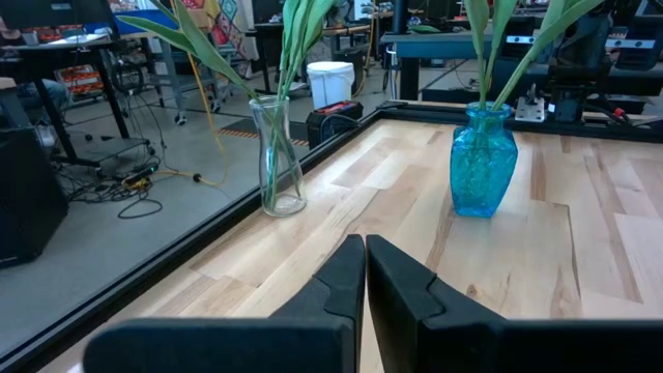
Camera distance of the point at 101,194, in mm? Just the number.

2411

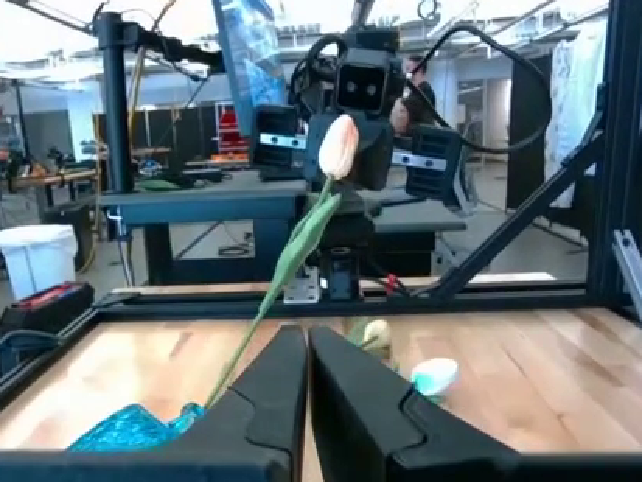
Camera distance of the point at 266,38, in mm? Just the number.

1305

